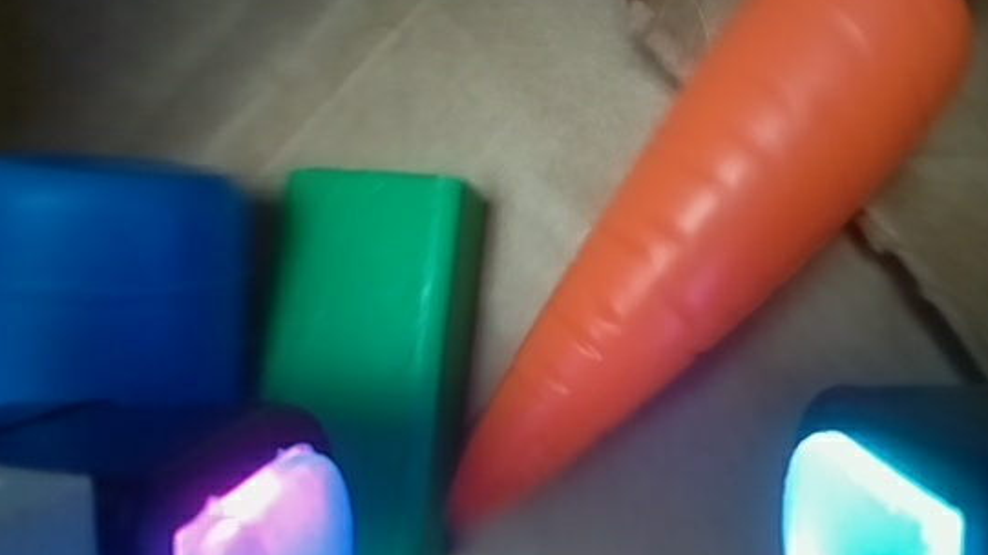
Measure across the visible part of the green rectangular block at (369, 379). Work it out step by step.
Actual span ~ 3.2 cm
Opposite edges: (264, 366), (466, 392)
Apparent span = sqrt((466 - 264)**2 + (392 - 366)**2) = 204 px
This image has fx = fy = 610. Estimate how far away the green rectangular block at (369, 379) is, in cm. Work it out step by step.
Depth = focal length * actual span / apparent span = 610 * 3.2 / 204 = 9.6 cm
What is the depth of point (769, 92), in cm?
7.7
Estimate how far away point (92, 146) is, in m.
0.10
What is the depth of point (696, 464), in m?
0.10
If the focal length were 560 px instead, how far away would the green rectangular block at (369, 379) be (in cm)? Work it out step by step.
Depth = focal length * actual span / apparent span = 560 * 3.2 / 204 = 8.8 cm
